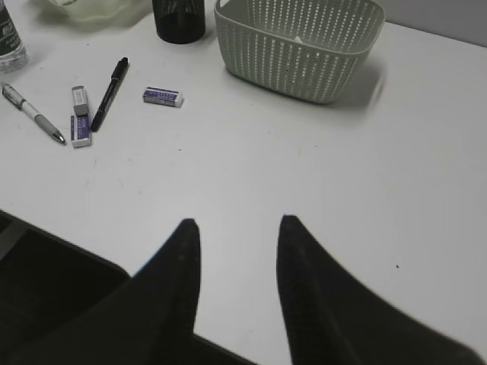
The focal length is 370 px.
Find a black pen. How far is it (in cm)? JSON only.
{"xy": [119, 74], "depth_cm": 50.7}
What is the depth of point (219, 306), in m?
0.331
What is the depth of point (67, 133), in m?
0.449
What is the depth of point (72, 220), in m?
0.378
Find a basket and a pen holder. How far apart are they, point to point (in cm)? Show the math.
Basket: pixel (300, 49), depth: about 43.3 cm
Pen holder: pixel (179, 18), depth: about 54.8 cm
Gap in the image plane: about 17.8 cm
Depth gap = 54.8 - 43.3 = 11.5 cm
Distance = sqrt(gap in the image plane^2 + depth gap^2) = sqrt(17.8^2 + 11.5^2) = 21.2 cm
